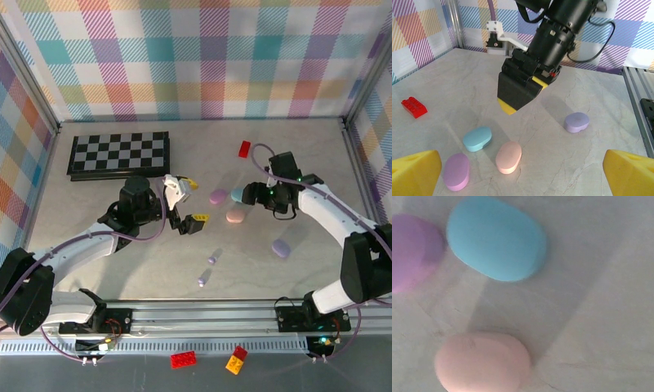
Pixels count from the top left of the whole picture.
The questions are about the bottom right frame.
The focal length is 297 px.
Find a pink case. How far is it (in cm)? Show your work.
Location: (483, 365)
Edges: (434, 364), (531, 370)
Apparent size = √((531 - 434)² + (370 - 364)²) = 97 px
True size ≈ 6.2 cm
Depth = focal length × true size / apparent size = 297 × 6.2 / 97 = 19.0 cm
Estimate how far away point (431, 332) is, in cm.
21.7
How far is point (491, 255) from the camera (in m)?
0.165
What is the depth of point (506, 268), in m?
0.163
